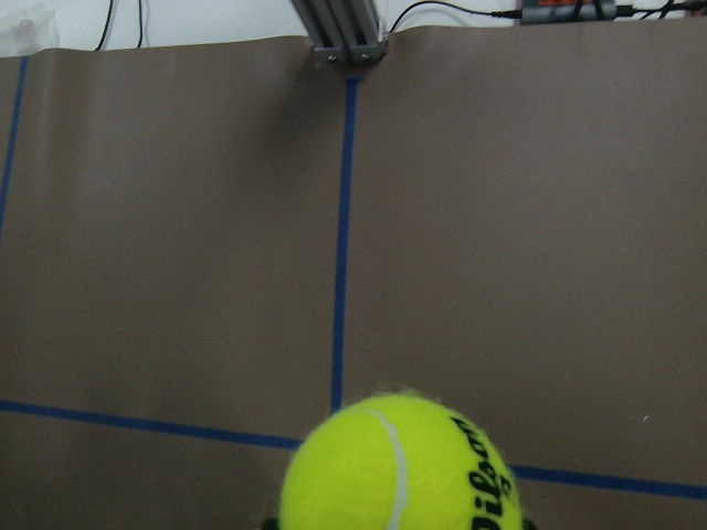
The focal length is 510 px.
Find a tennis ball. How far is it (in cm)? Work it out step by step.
Location: (396, 463)
Opposite edges: (292, 462), (503, 462)
Size in pixels = 503 - 292 = 211 px
True size ≈ 6.7 cm
Distance = focal length · true size / size in pixels = 510 · 6.7 / 211 = 16.2 cm
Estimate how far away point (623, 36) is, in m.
0.442
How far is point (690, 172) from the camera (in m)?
0.415
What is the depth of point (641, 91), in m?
0.432
